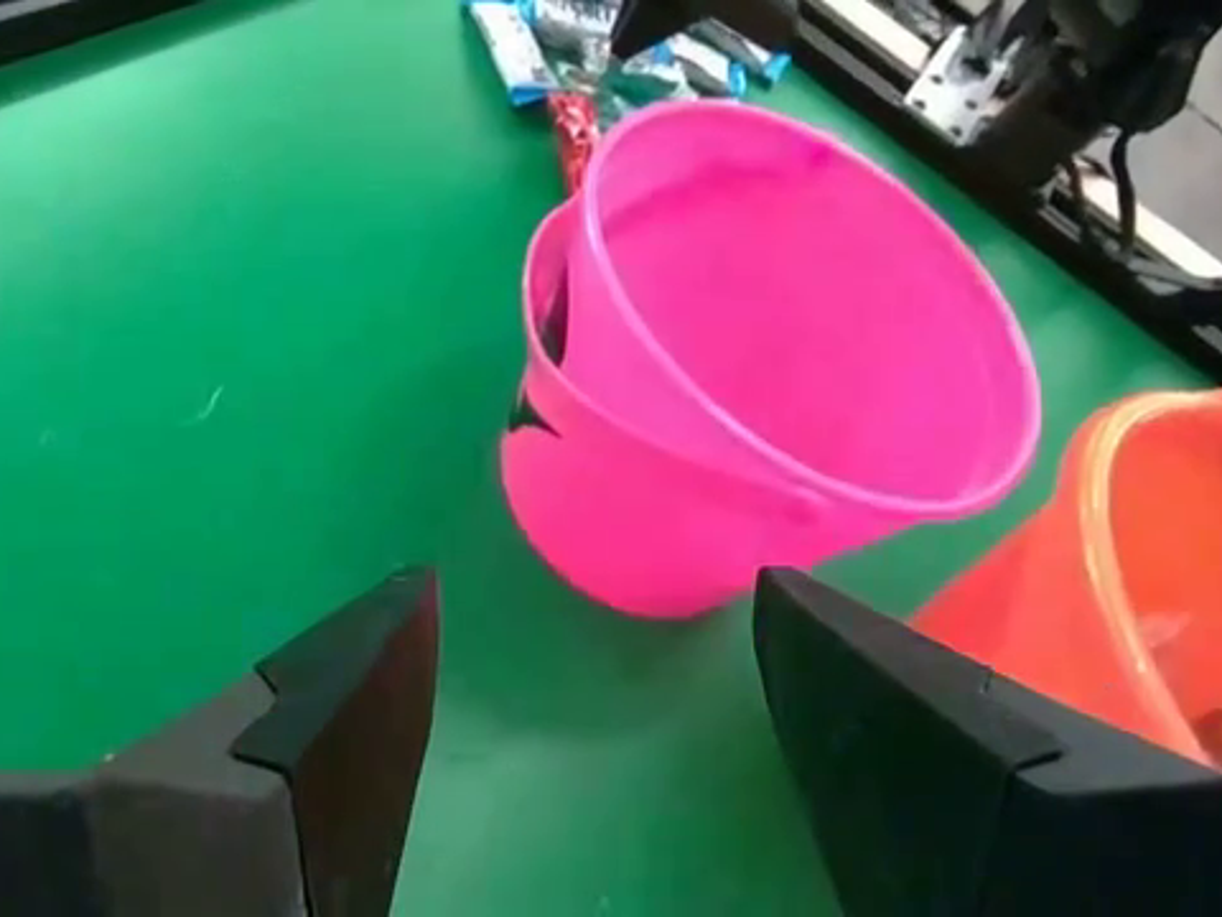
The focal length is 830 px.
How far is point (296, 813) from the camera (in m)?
0.06
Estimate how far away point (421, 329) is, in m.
0.32
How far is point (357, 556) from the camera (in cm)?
26.4
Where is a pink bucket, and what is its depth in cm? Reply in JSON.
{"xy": [782, 357], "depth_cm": 31.9}
